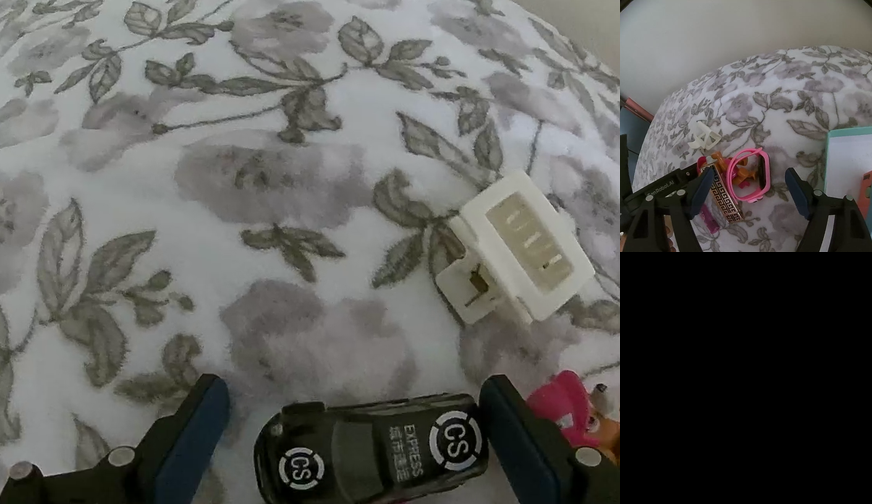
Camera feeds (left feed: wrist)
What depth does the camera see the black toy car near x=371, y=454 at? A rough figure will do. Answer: Approx. 9 centimeters
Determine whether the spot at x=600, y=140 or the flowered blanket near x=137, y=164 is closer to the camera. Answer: The flowered blanket near x=137, y=164
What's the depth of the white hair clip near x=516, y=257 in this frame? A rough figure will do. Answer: Approx. 12 centimeters
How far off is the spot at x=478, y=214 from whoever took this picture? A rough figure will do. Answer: Approx. 13 centimeters
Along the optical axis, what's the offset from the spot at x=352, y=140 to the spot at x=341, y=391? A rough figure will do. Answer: Approx. -4 centimeters
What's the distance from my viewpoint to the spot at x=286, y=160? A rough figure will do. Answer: Approx. 15 centimeters
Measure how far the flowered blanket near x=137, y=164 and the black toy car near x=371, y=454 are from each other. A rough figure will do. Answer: Approx. 14 centimeters
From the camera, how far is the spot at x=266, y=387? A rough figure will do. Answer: Approx. 12 centimeters
